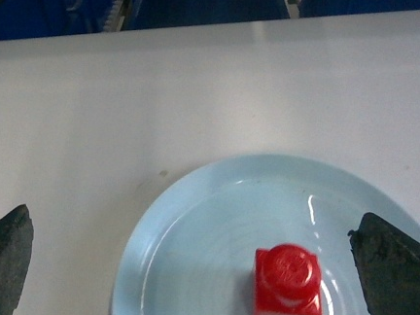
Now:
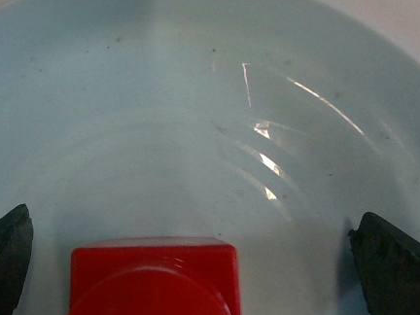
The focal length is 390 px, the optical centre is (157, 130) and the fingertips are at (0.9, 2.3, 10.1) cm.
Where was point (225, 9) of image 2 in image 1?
[310, 173]
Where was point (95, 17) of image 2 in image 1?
[250, 171]
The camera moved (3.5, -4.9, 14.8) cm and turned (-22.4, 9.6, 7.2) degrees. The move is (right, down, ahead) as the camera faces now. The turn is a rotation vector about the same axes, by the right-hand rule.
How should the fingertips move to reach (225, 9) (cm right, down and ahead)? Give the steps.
Match in image 1: (310, 173)
Lens distortion: small, but the point shifts too little to triangulate reliably
Estimated depth ≈ 11.8 cm
Right of the camera = (x - centre x) · depth / focal length = (225 - 157) · 11.8 / 390 = 2.1 cm
Down from the camera = (y - centre y) · depth / focal length = (9 - 130) · 11.8 / 390 = -3.7 cm
Offset = (right, down, depth) - fingertips = (2.1, -3.7, 11.8) - (0.9, 2.3, 10.1) = (1.2, -6.0, 1.7) cm
Would closing now pinch that exact spot? no
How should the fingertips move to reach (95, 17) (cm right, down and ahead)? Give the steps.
Match in image 1: (250, 171)
Lens distortion: small
Without the rotation = (250, 171) rotated by (22.4, -9.6, -7.2) degrees = (179, 8)
Parallax in x = 179 - 95 = 84 px
Pixels from centre = 179 - 157 = 22 px
Depth = (focal length · move right - pixels from centre · move ahead) / parallax = (390 · 3.5 - 22 · 14.8) / 84 = (1365 - 325.6) / 84 = 1039.4 / 84 = 12.4 cm
Right of the camera = (x - centre x) · depth / focal length = (95 - 157) · 12.4 / 390 = -2.0 cm
Down from the camera = (y - centre y) · depth / focal length = (17 - 130) · 12.4 / 390 = -3.6 cm
Offset = (right, down, depth) - fingertips = (-2.0, -3.6, 12.4) - (0.9, 2.3, 10.1) = (-2.9, -5.9, 2.3) cm
Would closing now pinch that exact spot? no
